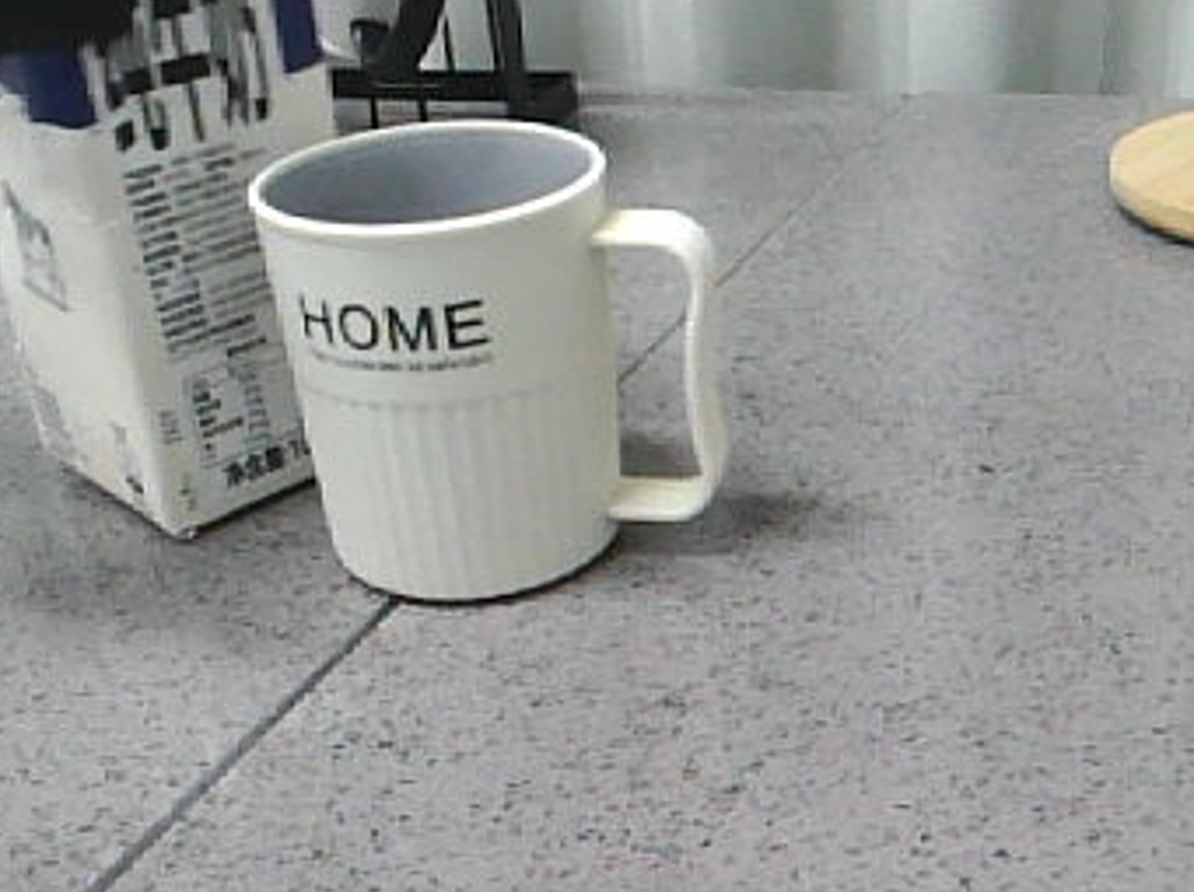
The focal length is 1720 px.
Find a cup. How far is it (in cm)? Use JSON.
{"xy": [432, 250], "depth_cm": 36.8}
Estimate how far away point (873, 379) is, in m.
0.520
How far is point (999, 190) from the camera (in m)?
0.654
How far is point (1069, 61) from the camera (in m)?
0.782
